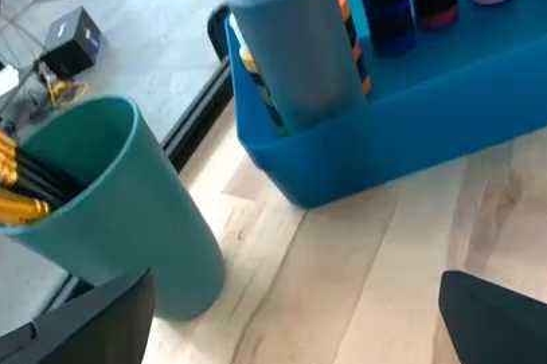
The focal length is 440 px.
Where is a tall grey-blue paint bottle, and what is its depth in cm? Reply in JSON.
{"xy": [284, 4], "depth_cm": 18.8}
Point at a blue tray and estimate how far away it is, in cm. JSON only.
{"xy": [546, 57], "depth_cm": 21.2}
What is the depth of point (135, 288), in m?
0.093
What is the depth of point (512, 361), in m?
0.081
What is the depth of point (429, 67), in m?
0.325
